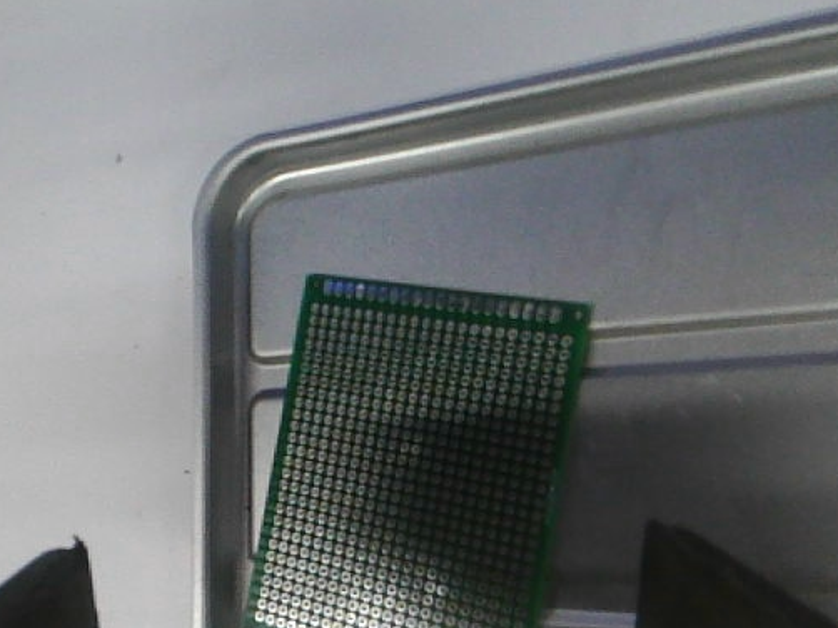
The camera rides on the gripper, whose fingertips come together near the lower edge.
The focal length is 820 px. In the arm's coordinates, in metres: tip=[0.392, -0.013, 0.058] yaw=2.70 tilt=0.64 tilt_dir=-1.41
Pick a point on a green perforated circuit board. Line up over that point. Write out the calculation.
Green perforated circuit board: at (401, 557)
Going straight down, the gripper lands at: (464, 573)
Error right in the picture ≈ -0.012 m
Error up in the picture ≈ 0.003 m
Picture right, in the arm's axes = (cos(yaw), sin(yaw)) = (cos(2.70), sin(2.70)) = (-0.904, 0.427)
Picture up, in the arm's axes = (-sin(yaw), cos(yaw)) = (-0.427, -0.904)
Move = error right × picture right + error up × picture up = -0.012 × (-0.904, 0.427) + 0.003 × (-0.427, -0.904) = (0.010, -0.008) m
New position = tip + move = (0.392, -0.013) + (0.010, -0.008) = (0.402, -0.021) m
Distance to move = √(0.010² + (-0.008)²) = 0.013 m
Already lined up (within 0.02 m)? 0.013 < 0.02, so yes
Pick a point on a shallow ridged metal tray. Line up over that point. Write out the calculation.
Shallow ridged metal tray: at (695, 189)
Going straight down, the gripper lands at: (464, 573)
Error right in the picture ≈ 0.046 m
Error up in the picture ≈ 0.068 m
Picture right, in the arm's axes = (cos(yaw), sin(yaw)) = (cos(2.70), sin(2.70)) = (-0.904, 0.427)
Picture up, in the arm's axes = (-sin(yaw), cos(yaw)) = (-0.427, -0.904)
Move = error right × picture right + error up × picture up = 0.046 × (-0.904, 0.427) + 0.068 × (-0.427, -0.904) = (-0.071, -0.042) m
New position = tip + move = (0.392, -0.013) + (-0.071, -0.042) = (0.321, -0.055) m
Distance to move = √((-0.071)² + (-0.042)²) = 0.082 m
Already lined up (within 0.02 m)? 0.082 ≥ 0.02, so no
